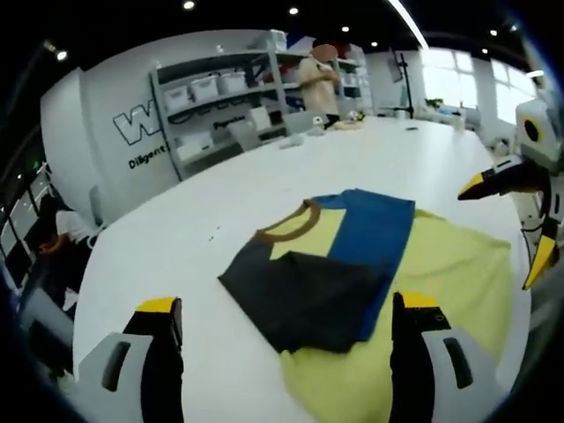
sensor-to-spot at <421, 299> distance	74 millimetres
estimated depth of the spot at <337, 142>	820 millimetres
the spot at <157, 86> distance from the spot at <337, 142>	1769 millimetres
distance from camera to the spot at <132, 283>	275 millimetres
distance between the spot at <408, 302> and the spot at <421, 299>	9 millimetres
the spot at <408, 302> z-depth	75 millimetres
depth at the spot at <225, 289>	247 millimetres
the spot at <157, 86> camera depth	1183 millimetres
